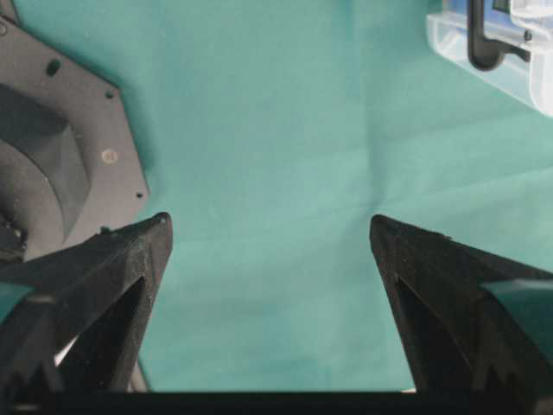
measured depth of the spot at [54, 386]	9.6 centimetres
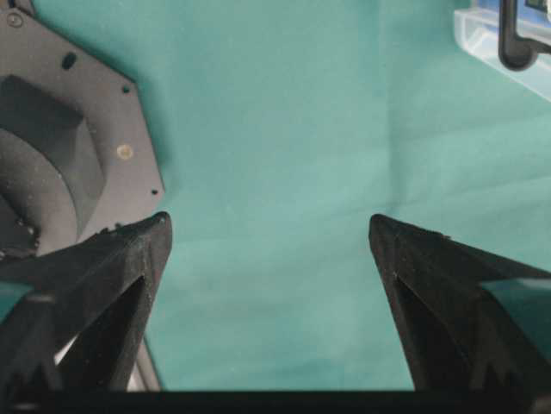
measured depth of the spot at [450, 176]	46.0 centimetres
